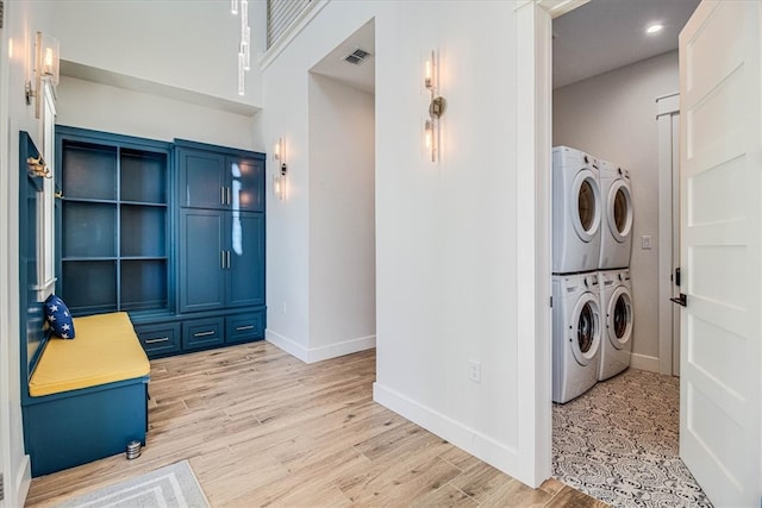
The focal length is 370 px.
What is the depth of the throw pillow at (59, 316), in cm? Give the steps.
Endpoints: (51, 294), (69, 339)
Real span ≈ 33.9 cm
Span in pixels = sqrt((69 - 51)^2 + (339 - 294)^2) = 48 px
Distance = focal length * real span / span in pixels = 370 * 33.9 / 48 = 261.3 cm
